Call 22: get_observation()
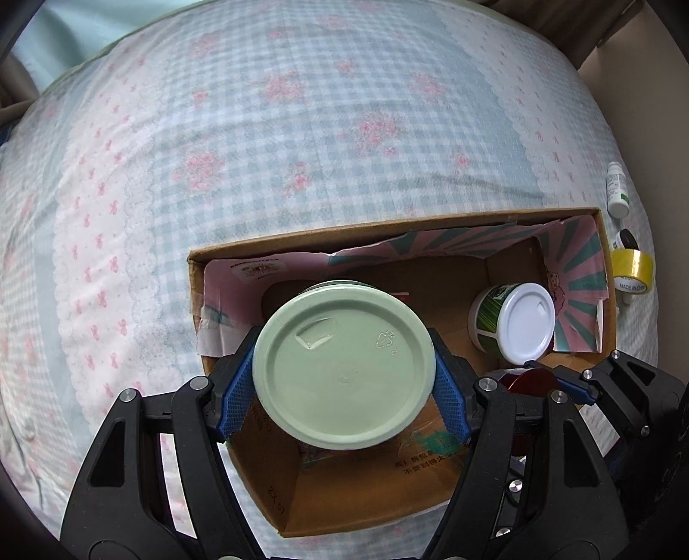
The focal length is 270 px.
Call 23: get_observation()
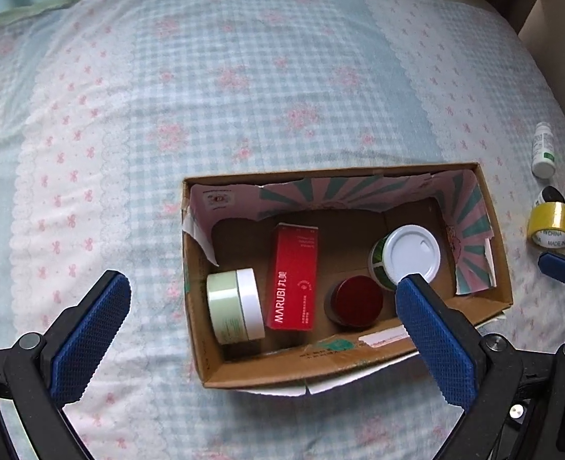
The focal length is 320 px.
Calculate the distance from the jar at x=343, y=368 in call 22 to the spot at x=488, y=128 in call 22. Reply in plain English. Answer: It comes to 0.313 metres.
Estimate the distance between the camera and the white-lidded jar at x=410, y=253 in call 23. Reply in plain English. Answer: About 0.317 metres from the camera.
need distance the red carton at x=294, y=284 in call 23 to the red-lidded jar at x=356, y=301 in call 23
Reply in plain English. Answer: Estimated: 0.066 metres.
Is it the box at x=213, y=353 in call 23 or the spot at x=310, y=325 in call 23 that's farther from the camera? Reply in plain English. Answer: the spot at x=310, y=325 in call 23
